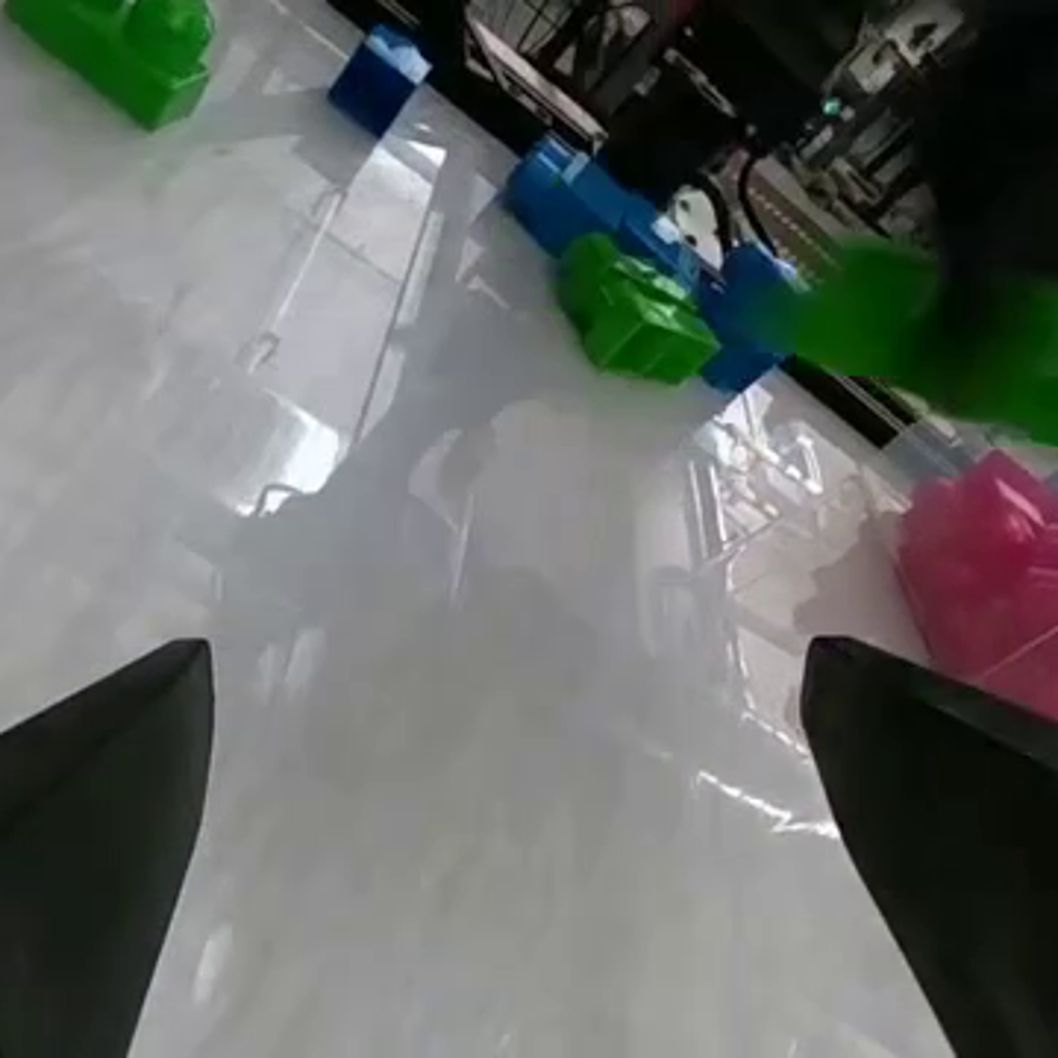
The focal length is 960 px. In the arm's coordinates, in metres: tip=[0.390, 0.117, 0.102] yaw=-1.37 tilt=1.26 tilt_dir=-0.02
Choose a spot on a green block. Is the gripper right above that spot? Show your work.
Green block: pixel (650, 342)
Going straight down, the gripper lands at: (144, 996)
Error right in the picture ~ 0.165 m
Error up in the picture ~ 0.320 m
Picture right, in the arm's axes = (cos(yaw), sin(yaw)) = (cos(-1.37), sin(-1.37)) = (0.199, -0.980)
Picture up, in the arm's axes = (-sin(yaw), cos(yaw)) = (0.980, 0.199)
Move = error right * picture right + error up * picture up = 0.165 * (0.199, -0.980) + 0.320 * (0.980, 0.199) = (0.346, -0.098) m
Goal = tip + move = (0.390, 0.117) + (0.346, -0.098) = (0.736, 0.019) m
Distance to move = sqrt(0.346**2 + (-0.098)**2) = 0.360 m
Lined up (within 0.02 m)? 0.360 >= 0.02, so no
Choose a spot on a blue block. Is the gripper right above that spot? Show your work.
Blue block: pixel (383, 72)
Going straight down, the gripper lands at: (144, 996)
Error right in the picture ~ 0.007 m
Error up in the picture ~ 0.387 m
Picture right, in the arm's axes = (cos(yaw), sin(yaw)) = (cos(-1.37), sin(-1.37)) = (0.199, -0.980)
Picture up, in the arm's axes = (-sin(yaw), cos(yaw)) = (0.980, 0.199)
Move = error right * picture right + error up * picture up = 0.007 * (0.199, -0.980) + 0.387 * (0.980, 0.199) = (0.381, 0.070) m
Goal = tip + move = (0.390, 0.117) + (0.381, 0.070) = (0.771, 0.187) m
Distance to move = sqrt(0.381**2 + 0.070**2) = 0.387 m
Lined up (within 0.02 m)? 0.387 >= 0.02, so no
